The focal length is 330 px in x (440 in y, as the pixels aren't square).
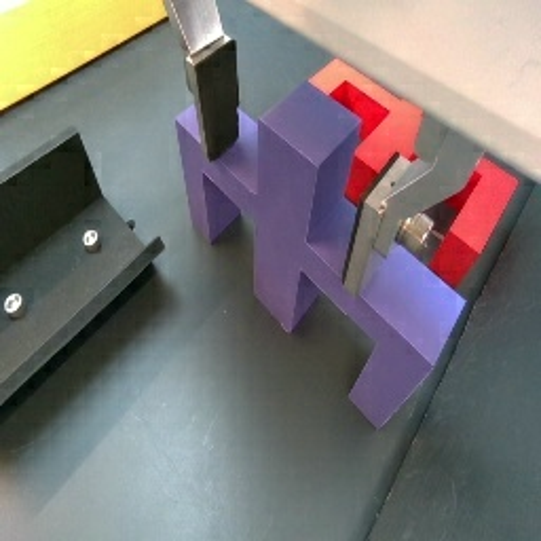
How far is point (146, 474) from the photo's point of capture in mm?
165

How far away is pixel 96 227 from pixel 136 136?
0.08m

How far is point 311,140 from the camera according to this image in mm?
126

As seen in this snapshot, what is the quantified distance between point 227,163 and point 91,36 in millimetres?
231

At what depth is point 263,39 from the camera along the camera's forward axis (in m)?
0.35

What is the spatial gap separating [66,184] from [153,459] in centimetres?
14.0

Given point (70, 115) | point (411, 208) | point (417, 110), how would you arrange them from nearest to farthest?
point (411, 208) < point (417, 110) < point (70, 115)

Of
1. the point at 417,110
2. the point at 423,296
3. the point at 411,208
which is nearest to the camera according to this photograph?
the point at 411,208

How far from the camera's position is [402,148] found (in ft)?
0.77

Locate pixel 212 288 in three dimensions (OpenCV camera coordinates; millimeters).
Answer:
(-34, 9, 214)

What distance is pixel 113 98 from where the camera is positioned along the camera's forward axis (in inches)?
11.57

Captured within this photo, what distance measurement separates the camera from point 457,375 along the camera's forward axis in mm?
179

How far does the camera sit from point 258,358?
0.20m

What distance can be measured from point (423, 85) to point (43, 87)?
34.0cm

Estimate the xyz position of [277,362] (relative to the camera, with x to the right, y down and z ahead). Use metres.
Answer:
(0.008, 0.041, 0.194)

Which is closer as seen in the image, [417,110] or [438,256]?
[438,256]

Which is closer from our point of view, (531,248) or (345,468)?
(345,468)

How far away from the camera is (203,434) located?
0.574 feet

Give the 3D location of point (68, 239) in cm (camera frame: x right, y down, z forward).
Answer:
(-13.0, -1.5, 21.7)

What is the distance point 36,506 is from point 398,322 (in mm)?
180

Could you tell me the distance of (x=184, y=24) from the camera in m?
0.14

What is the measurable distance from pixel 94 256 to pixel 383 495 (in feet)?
0.65

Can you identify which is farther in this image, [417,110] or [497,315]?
[417,110]
